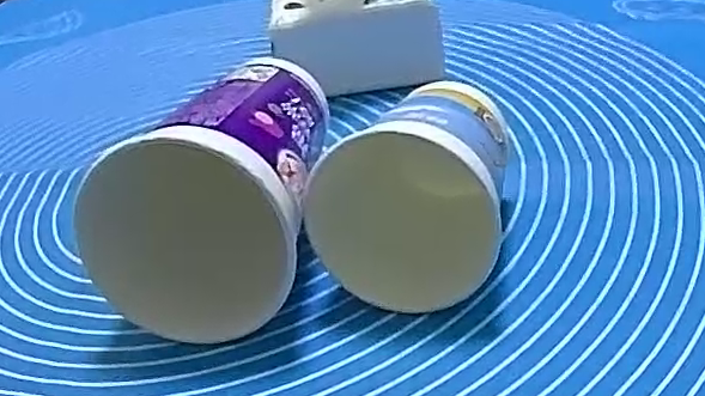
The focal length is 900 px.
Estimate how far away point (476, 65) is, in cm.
49.0
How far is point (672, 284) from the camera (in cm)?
32.4
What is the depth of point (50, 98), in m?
0.505
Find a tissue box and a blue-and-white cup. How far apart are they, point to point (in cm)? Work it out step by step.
Tissue box: pixel (354, 23), depth ~ 44.0 cm
Blue-and-white cup: pixel (414, 214), depth ~ 29.9 cm
Difference across the image ~ 12.0 cm
Depth difference = 44.0 - 29.9 = 14.1 cm
Straight-line distance = sqrt(difference across the image**2 + depth difference**2) = sqrt(12.0**2 + 14.1**2) = 18.5 cm
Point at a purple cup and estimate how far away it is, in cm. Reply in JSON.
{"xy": [205, 214], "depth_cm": 28.4}
